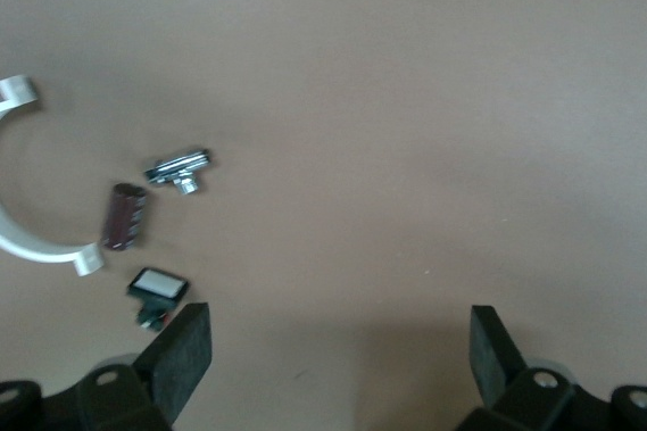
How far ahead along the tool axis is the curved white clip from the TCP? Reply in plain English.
266 mm or so.

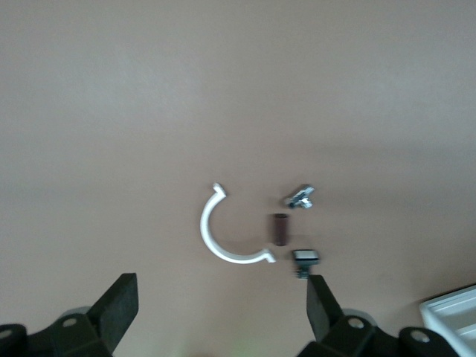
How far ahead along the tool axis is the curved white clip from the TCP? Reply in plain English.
421 mm or so.

